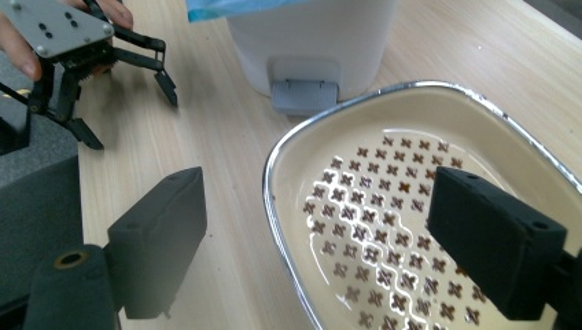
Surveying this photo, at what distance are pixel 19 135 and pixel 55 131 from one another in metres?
0.14

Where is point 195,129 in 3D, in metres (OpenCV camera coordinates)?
(-0.107, -0.039, 0.337)

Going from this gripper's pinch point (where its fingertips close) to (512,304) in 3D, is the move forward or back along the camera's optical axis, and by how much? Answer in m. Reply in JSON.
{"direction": "back", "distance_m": 0.044}

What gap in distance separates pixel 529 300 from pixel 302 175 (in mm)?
122

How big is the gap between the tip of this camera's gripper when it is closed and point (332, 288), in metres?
0.07

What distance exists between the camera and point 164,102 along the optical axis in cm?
36.1

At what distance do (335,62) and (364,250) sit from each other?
19.2cm

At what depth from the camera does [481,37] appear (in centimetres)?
37.8

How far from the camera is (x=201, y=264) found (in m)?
0.26

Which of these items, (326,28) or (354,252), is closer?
(354,252)

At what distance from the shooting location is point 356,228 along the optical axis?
16.4 centimetres

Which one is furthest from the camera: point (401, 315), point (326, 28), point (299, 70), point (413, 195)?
point (299, 70)

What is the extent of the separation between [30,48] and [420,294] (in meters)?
0.38

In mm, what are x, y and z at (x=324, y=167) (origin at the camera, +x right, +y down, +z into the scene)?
(21, 2, 184)

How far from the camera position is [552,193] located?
0.15 metres

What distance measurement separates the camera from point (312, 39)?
0.852 feet

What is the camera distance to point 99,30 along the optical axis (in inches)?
10.52

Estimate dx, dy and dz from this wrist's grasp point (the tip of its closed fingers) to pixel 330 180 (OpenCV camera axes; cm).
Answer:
(1.5, 0.3, 6.8)

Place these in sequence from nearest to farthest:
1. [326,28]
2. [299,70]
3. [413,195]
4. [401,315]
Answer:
[401,315]
[413,195]
[326,28]
[299,70]

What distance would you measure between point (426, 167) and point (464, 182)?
101mm

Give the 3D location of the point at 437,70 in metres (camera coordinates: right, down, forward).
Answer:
(0.175, -0.112, 0.355)

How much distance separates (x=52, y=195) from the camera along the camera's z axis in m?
0.38

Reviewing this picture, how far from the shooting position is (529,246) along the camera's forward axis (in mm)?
64

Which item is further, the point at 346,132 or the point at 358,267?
the point at 346,132

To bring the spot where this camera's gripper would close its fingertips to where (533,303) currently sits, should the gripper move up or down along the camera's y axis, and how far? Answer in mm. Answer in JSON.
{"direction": "down", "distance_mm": 25}

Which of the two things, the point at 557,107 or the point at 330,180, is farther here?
the point at 557,107

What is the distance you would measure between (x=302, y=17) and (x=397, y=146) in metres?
0.13
